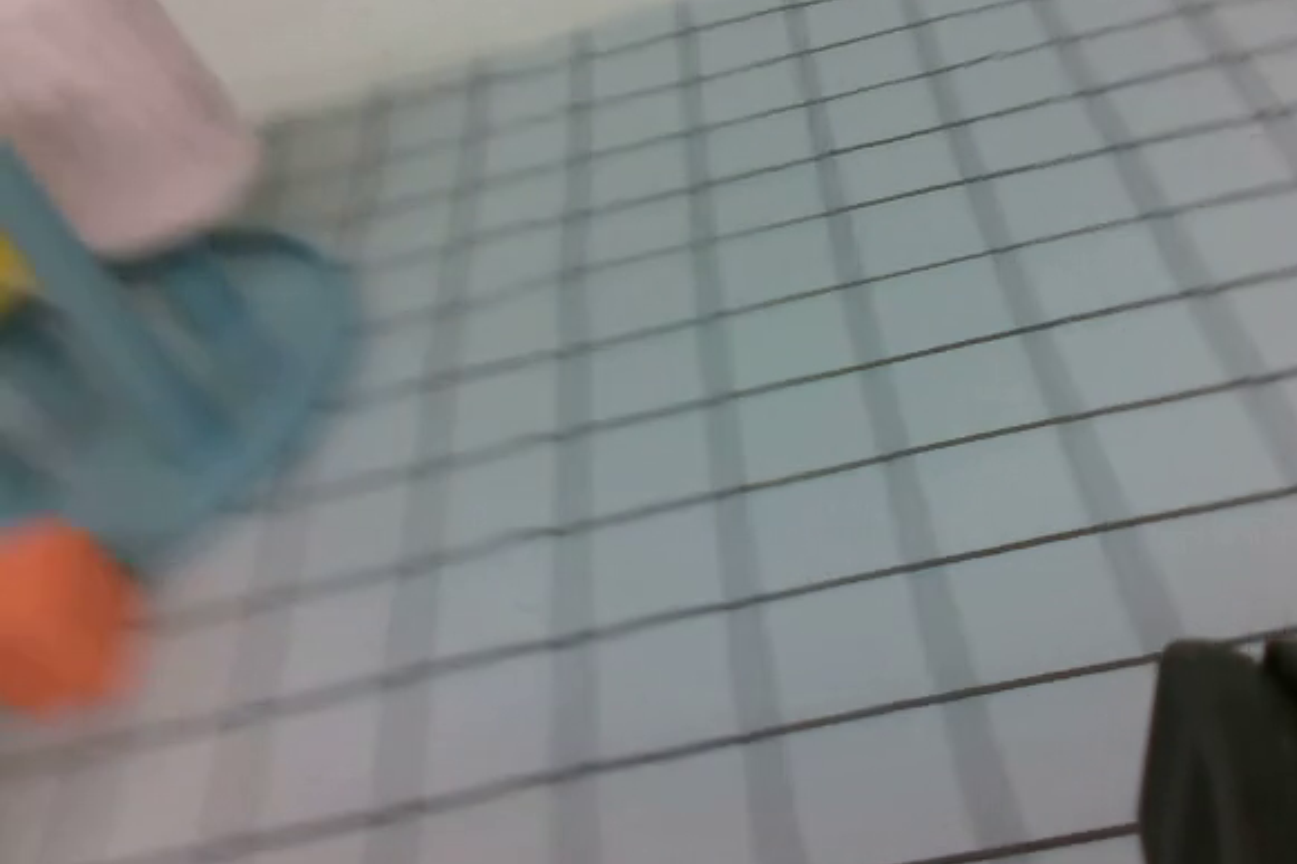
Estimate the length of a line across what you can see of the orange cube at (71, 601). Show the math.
Real span ≈ 5.1 cm
Endpoints: (71, 528), (71, 708)
Span in pixels = 708 - 528 = 180 px
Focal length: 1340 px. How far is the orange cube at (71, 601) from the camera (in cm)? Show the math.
Distance = focal length × real span / span in pixels = 1340 × 5.1 / 180 = 38.0 cm
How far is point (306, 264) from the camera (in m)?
0.500
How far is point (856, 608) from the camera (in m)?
0.332
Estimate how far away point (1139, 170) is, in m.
0.425
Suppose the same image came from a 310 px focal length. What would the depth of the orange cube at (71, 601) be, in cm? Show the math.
Distance = focal length × real span / span in pixels = 310 × 5.1 / 180 = 8.8 cm
